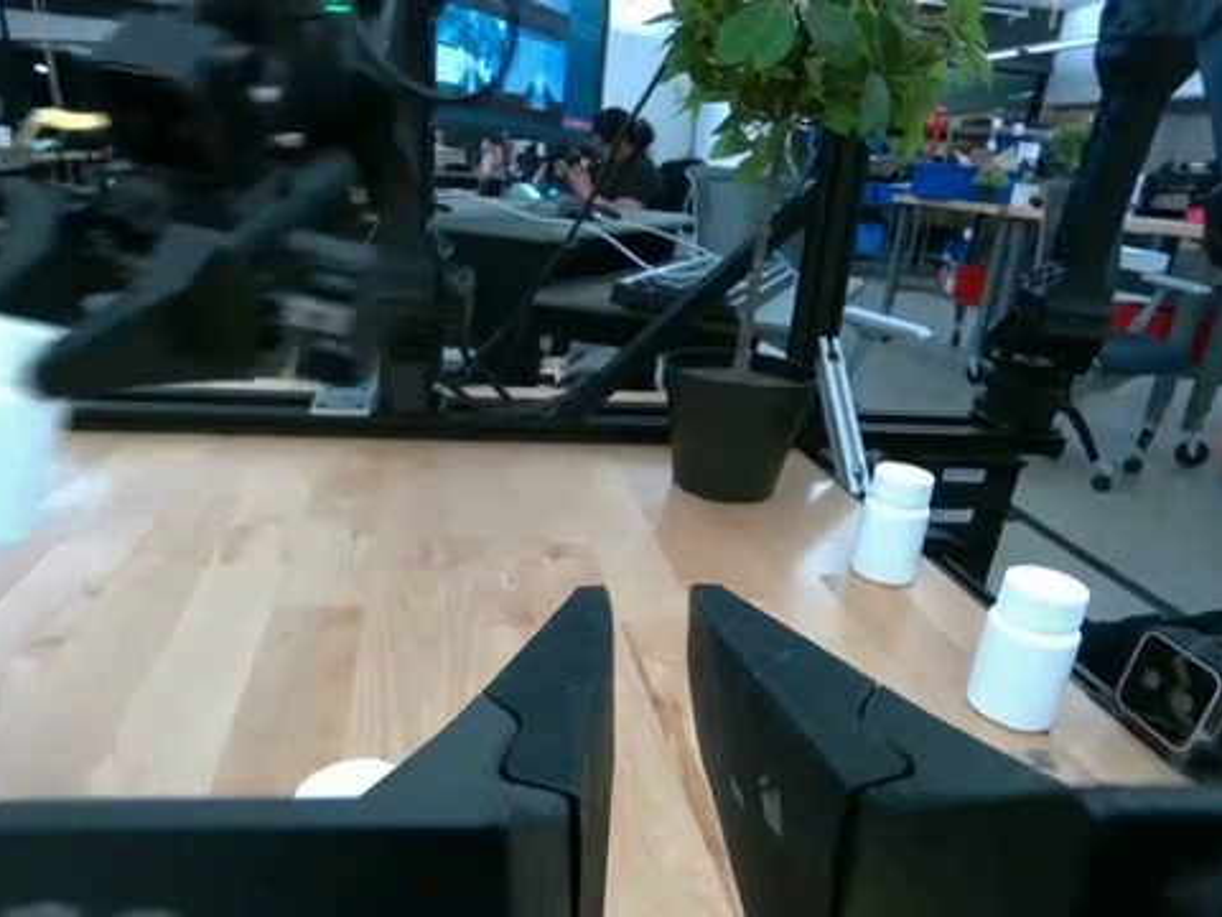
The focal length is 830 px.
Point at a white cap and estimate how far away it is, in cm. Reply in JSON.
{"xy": [1045, 597], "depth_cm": 37.6}
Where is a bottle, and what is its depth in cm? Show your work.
Location: (1027, 653)
Edges: (1002, 725), (1053, 571)
Apparent size = √((1053 - 1002)² + (725 - 571)²) = 162 px
Actual size ≈ 8.0 cm
Depth = focal length · actual size / apparent size = 830 · 8.0 / 162 = 41.0 cm
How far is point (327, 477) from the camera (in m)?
0.637
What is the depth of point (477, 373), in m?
0.781
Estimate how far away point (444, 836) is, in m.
0.035
